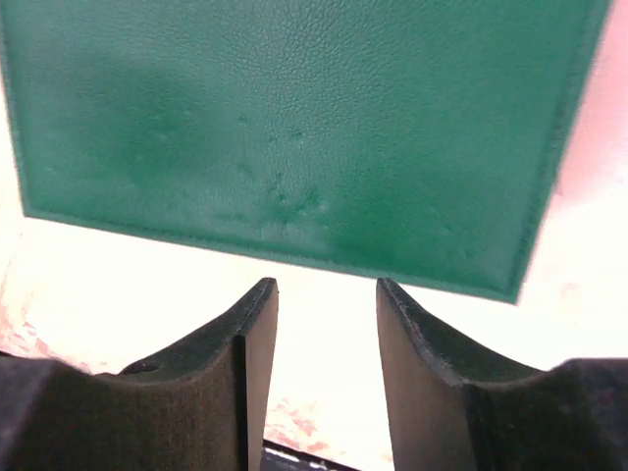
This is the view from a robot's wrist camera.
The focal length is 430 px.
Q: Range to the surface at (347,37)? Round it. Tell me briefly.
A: That's 0.15 m.
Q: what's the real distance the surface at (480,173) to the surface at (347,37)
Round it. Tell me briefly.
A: Around 0.07 m.
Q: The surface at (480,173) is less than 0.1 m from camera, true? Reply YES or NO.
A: NO.
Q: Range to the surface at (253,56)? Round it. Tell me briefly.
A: Estimated at 0.16 m.
